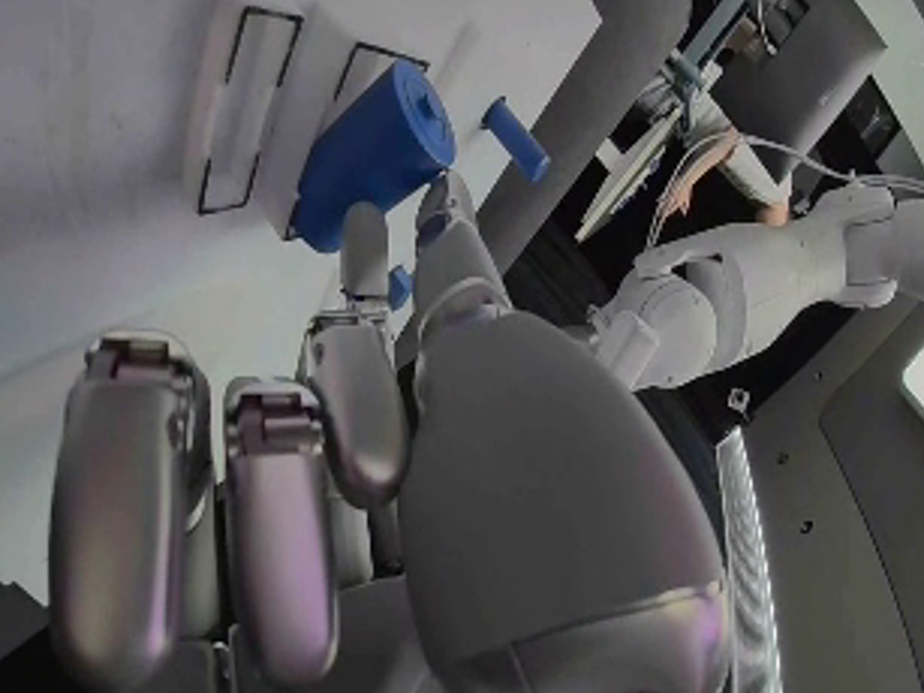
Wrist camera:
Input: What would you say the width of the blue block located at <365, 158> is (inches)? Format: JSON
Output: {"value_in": 1.2}
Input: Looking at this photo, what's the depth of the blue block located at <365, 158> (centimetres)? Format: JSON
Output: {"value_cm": 12.0}
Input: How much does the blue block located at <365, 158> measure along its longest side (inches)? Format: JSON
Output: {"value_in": 2.6}
